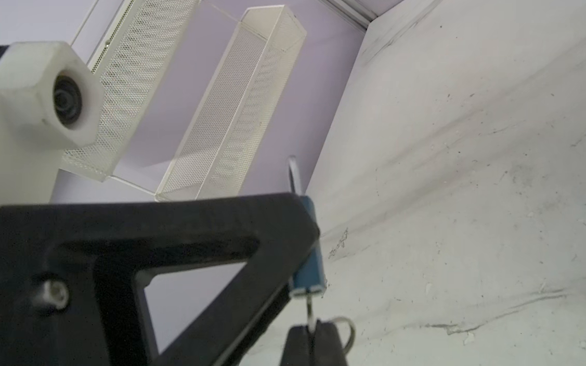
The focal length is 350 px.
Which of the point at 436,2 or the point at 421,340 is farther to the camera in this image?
the point at 436,2

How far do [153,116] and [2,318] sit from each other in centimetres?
55.0

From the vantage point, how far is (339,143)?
599 mm

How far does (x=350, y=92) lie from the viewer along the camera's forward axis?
639 millimetres

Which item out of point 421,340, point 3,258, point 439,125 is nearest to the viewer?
point 3,258

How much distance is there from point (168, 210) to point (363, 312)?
0.333 metres

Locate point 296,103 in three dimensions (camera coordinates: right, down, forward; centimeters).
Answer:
(0.8, -15.1, 68.4)

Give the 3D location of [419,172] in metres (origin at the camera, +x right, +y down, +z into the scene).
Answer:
(0.142, -0.012, 0.386)

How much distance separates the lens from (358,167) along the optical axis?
1.672 ft

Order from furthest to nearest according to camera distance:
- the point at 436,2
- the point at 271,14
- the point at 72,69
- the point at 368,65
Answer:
the point at 368,65 > the point at 271,14 > the point at 436,2 > the point at 72,69

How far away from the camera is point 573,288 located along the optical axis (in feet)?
0.714

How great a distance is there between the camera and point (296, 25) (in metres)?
0.522

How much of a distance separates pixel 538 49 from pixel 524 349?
236 millimetres

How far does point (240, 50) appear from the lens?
608 millimetres

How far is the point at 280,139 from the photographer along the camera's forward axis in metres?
0.676

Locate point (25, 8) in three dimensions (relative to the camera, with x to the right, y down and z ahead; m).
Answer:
(-0.394, -0.243, 0.513)

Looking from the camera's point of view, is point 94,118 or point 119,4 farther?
point 119,4

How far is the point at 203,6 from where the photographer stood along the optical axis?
1.968 ft

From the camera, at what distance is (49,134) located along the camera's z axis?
0.426 ft

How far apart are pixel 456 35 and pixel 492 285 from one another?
29.1 cm

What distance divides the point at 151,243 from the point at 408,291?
294 mm

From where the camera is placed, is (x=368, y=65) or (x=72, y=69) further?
(x=368, y=65)

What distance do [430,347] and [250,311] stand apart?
260 millimetres
